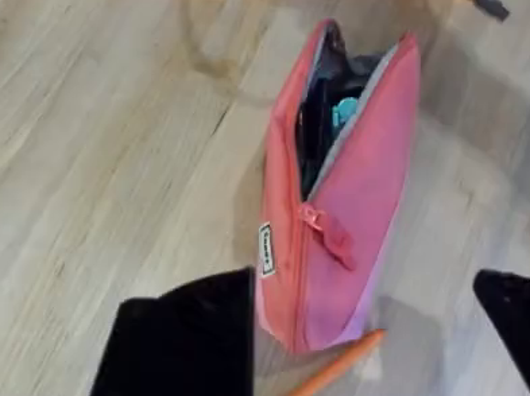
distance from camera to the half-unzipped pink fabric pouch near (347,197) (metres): 0.315
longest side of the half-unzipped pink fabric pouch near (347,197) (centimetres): 22.6
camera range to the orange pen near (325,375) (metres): 0.352
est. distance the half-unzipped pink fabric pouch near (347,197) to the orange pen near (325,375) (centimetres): 13.0
